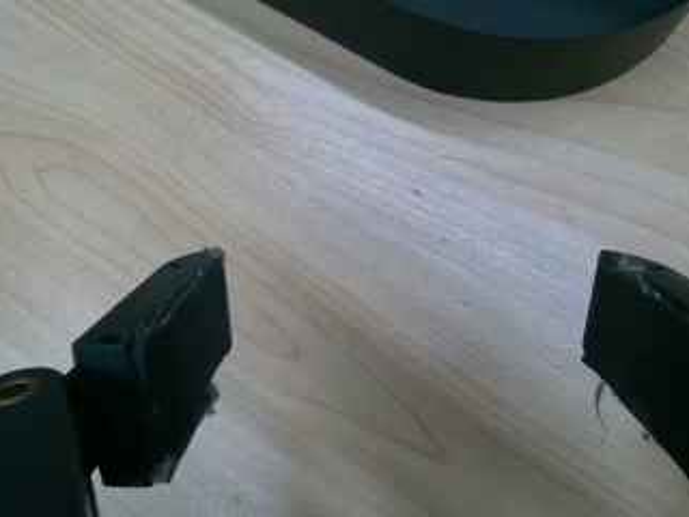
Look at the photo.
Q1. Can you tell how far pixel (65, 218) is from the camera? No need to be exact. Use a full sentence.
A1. By my estimate, pixel (65, 218) is 15 cm from the camera.

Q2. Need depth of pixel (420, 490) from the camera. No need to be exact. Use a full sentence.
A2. Pixel (420, 490) sits 12 cm from the camera.

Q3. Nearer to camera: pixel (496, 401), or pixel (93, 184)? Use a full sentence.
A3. Of pixel (496, 401) and pixel (93, 184), the shallower in depth is pixel (496, 401).

